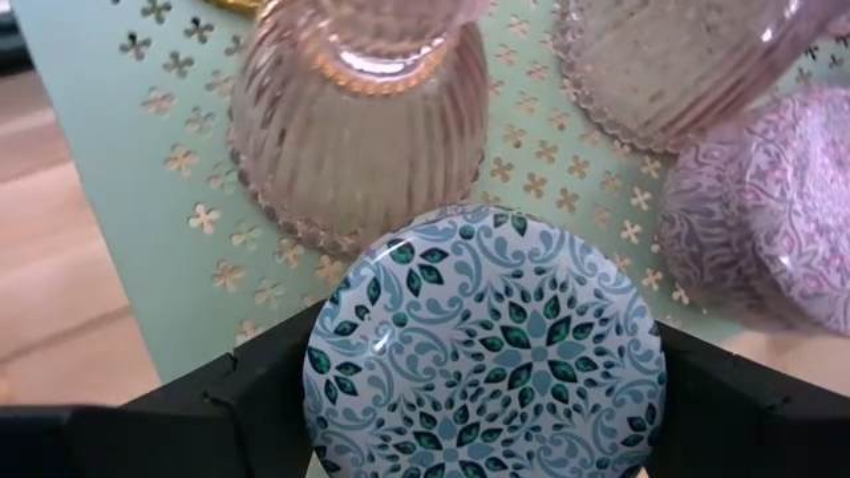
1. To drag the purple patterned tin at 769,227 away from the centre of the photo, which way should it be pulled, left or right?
right
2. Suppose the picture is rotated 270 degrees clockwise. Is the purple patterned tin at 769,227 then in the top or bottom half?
top
